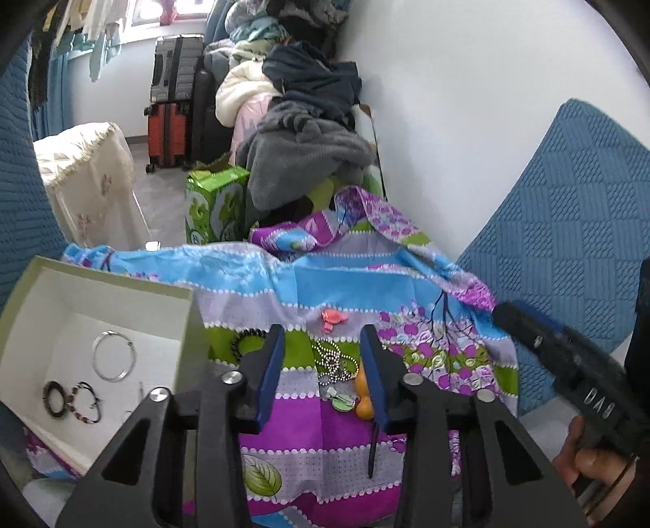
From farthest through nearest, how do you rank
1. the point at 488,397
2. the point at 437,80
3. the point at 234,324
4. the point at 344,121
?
the point at 344,121 > the point at 437,80 > the point at 234,324 > the point at 488,397

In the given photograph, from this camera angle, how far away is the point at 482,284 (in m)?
0.394

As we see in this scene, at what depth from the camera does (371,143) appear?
0.800 metres

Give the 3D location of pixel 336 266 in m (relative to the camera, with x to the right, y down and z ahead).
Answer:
(0.033, -0.004, 0.564)

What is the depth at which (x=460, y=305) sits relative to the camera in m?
0.412

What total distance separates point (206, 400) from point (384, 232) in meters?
0.548

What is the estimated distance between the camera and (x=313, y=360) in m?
0.264

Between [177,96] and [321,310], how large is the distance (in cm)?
138.8

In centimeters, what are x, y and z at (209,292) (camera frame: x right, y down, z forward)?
(-14.9, 3.3, 30.6)

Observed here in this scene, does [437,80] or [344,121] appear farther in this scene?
[344,121]

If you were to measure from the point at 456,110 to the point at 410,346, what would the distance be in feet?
1.936

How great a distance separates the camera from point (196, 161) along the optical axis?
122.8 centimetres

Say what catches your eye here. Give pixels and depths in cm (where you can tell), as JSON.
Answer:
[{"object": "green carton", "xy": [215, 203], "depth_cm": 64.4}, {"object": "white open box", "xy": [179, 325]}, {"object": "pink clip", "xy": [334, 318], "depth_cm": 32.9}, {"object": "white wall", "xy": [447, 102], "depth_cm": 50.7}, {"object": "covered cream table", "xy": [85, 175]}, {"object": "colourful striped cloth", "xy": [325, 280], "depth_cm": 36.8}]

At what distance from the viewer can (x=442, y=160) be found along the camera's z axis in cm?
57.0

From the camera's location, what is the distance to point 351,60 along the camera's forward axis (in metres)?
0.911

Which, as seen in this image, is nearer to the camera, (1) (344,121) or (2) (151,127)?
(1) (344,121)

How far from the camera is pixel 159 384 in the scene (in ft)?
0.679

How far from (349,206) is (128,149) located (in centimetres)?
67.3
